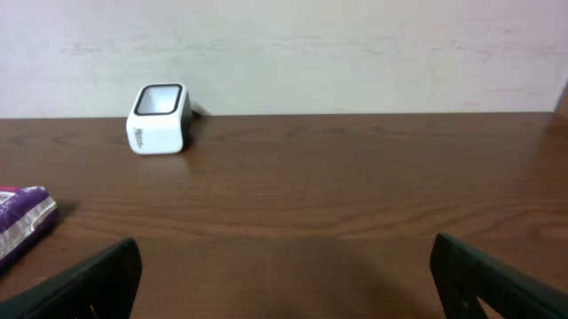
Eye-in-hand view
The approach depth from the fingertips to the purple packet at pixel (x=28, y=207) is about 18.4 cm.
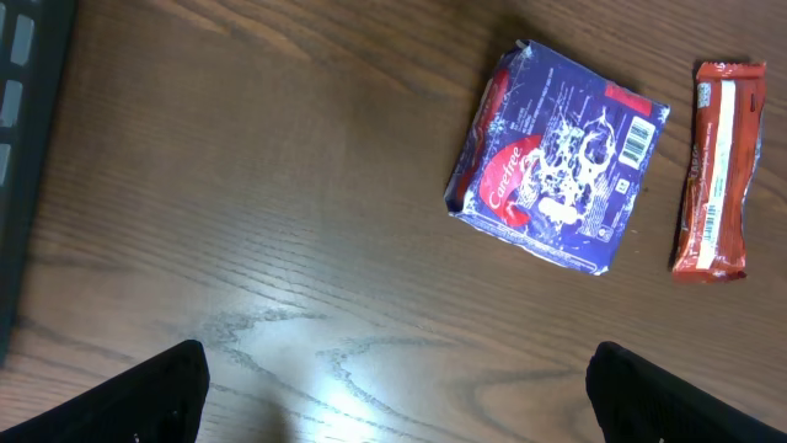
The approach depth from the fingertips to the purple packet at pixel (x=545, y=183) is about 17.5 cm.
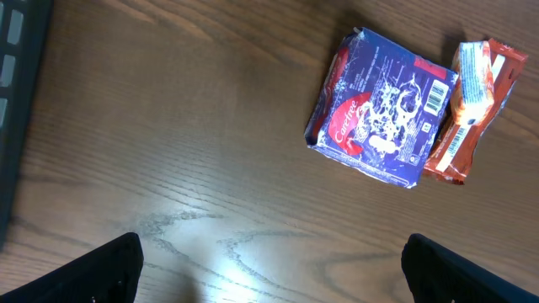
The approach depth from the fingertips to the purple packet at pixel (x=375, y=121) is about 17.3 cm.
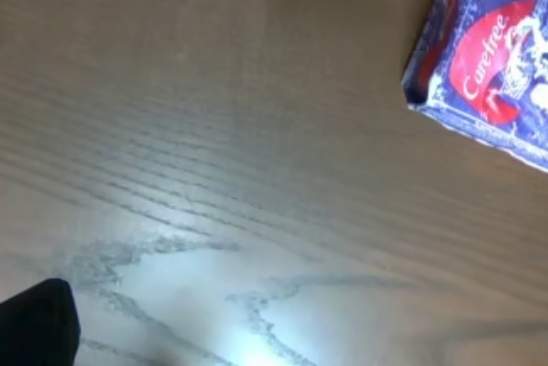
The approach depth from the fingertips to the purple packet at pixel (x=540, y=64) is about 17.5 cm.
